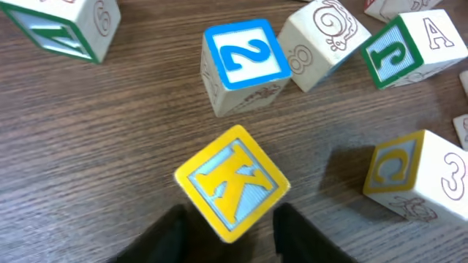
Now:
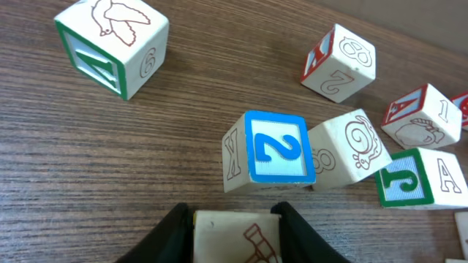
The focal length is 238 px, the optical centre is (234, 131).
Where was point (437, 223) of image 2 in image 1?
[441, 89]
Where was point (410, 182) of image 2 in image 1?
[399, 53]
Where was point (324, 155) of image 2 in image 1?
[300, 52]
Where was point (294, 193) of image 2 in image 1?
[285, 100]
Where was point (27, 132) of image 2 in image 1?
[25, 117]
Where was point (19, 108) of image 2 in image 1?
[9, 99]
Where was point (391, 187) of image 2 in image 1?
[383, 66]
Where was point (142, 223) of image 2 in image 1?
[152, 162]
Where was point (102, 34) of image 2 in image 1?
[42, 0]
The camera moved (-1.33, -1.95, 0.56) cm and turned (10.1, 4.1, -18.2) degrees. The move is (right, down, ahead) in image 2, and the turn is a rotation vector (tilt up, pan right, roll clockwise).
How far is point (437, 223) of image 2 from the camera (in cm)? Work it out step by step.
Same point in image 1: (441, 89)
Lens distortion: small
Corrected for the turn = (441, 89) rotated by (-10.1, -4.1, 18.2) degrees = (411, 192)
Parallax in y = 192 - 223 = -31 px
Pixels from centre = 192 - 131 = 61 px
Depth = (focal length * move down - pixels from centre * move ahead) / parallax = (238 * (-1.95) - 61 * 0.56) / (-31) = (-464.1 - 34.16) / (-31) = -498.26 / (-31) = 16.1 cm
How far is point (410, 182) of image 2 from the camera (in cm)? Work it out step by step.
Same point in image 1: (399, 53)
Lens distortion: small
Corrected for the turn = (399, 53) rotated by (-10.1, -4.1, 18.2) degrees = (380, 147)
Parallax in y = 147 - 182 = -35 px
Pixels from centre = 147 - 131 = 16 px
Depth = (focal length * move down - pixels from centre * move ahead) / parallax = (238 * (-1.95) - 16 * 0.56) / (-35) = (-464.1 - 8.96) / (-35) = -473.06 / (-35) = 13.5 cm
